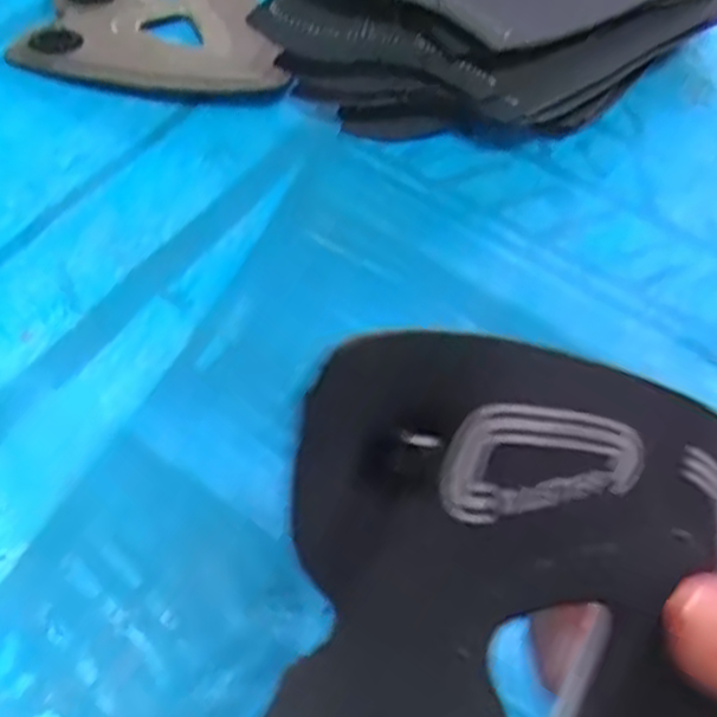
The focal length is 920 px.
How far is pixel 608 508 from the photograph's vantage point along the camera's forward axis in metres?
0.158

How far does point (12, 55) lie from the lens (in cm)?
38.2

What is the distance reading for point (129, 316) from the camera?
30.5 centimetres

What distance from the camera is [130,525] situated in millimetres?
257

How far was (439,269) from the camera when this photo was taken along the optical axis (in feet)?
1.102

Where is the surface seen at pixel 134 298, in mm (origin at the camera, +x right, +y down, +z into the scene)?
(-76, -20, 310)

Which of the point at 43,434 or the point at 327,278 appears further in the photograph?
the point at 327,278

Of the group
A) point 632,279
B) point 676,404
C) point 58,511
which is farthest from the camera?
point 632,279

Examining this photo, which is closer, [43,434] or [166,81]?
[43,434]

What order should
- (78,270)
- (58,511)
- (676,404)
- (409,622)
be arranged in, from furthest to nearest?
(78,270) → (58,511) → (676,404) → (409,622)

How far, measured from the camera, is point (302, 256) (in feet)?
1.094

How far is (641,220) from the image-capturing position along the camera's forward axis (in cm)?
37.0

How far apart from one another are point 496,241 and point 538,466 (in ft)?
0.697

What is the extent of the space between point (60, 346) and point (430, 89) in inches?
6.82

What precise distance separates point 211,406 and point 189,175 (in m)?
0.110

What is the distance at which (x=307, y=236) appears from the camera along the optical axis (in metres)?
0.339

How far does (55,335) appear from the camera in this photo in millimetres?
296

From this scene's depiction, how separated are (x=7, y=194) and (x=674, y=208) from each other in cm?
26.0

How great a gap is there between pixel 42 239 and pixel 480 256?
16.0cm

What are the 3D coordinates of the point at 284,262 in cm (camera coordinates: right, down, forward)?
(-2.7, -3.5, 33.0)

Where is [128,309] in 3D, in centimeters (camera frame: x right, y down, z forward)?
(-7.8, -1.7, 30.6)

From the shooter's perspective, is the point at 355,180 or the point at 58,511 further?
the point at 355,180

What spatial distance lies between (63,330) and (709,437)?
203 mm
